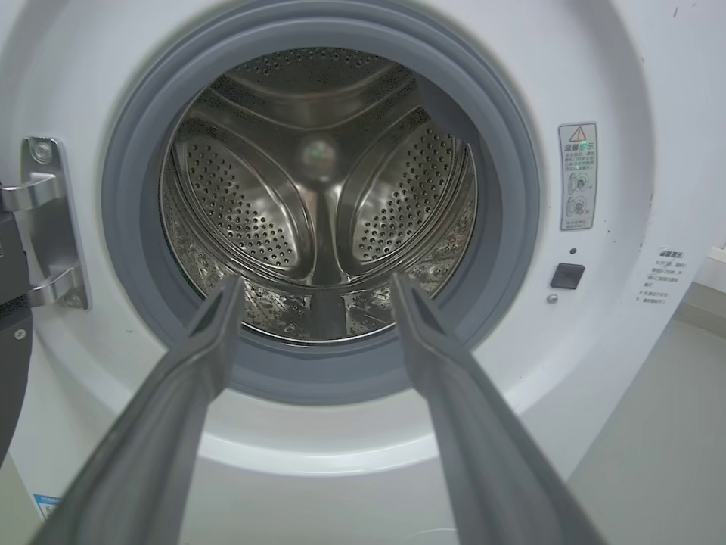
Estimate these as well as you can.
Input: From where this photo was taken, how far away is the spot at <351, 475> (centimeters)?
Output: Looks like 39.9 centimeters.
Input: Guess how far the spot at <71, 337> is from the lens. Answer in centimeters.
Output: It's 31.2 centimeters away.
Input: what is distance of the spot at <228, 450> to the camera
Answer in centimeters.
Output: Somewhere near 38.2 centimeters.
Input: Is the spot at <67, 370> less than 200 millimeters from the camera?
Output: No
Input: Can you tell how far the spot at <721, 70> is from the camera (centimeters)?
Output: Around 24.1 centimeters.
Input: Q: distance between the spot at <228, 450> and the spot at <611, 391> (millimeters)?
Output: 381 millimeters
